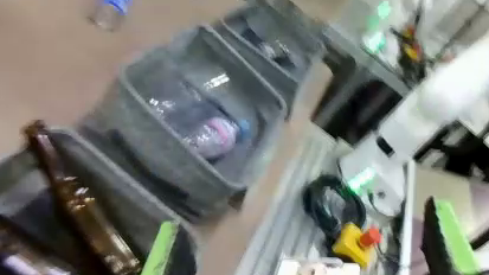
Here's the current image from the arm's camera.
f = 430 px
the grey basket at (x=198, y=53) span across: 22.7cm
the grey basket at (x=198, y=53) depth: 75.0cm
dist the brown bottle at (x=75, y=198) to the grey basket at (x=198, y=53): 40.2cm
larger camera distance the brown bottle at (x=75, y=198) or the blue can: the blue can
